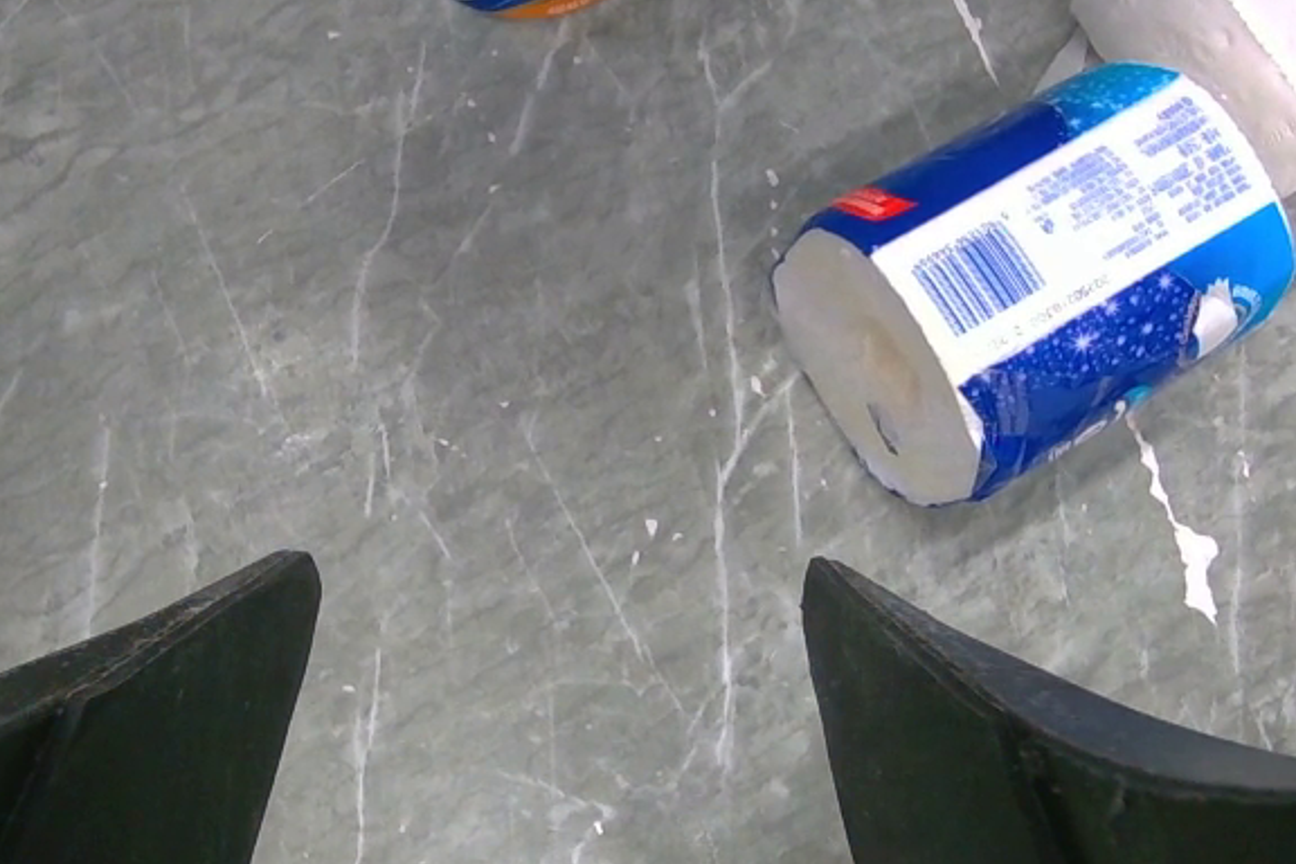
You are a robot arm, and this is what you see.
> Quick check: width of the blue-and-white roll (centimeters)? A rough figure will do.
9 cm.
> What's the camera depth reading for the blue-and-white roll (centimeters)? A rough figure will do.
24 cm.
